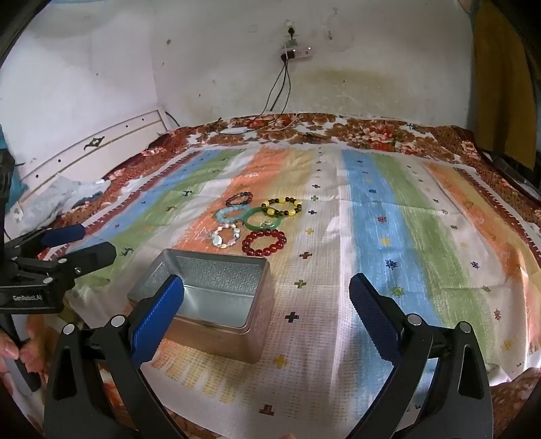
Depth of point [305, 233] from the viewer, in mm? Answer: 357 mm
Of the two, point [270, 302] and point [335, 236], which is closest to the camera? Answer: Point [270, 302]
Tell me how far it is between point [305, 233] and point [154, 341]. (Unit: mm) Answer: 311 mm
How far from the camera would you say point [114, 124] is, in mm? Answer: 853 mm
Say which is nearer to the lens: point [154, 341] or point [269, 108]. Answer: Point [154, 341]
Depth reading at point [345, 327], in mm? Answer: 201 mm
